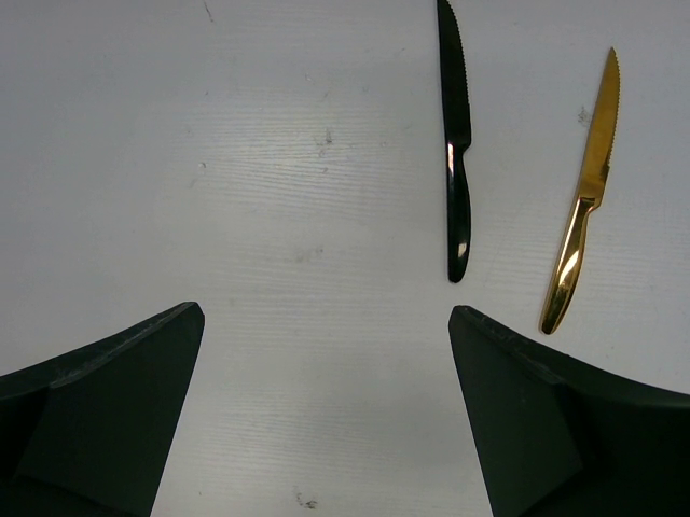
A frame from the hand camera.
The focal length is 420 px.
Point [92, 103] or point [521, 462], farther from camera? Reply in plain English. The farther one is point [92, 103].
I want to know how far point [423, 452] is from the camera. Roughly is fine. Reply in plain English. It's about 0.31 m away.
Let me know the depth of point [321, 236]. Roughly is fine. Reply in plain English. I'd estimate 0.32 m.
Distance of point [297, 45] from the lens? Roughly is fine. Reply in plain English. That's 0.31 m.
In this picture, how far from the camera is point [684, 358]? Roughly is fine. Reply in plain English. Estimated at 0.31 m.
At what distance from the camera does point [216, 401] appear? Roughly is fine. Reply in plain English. The camera is 0.32 m from point [216, 401].
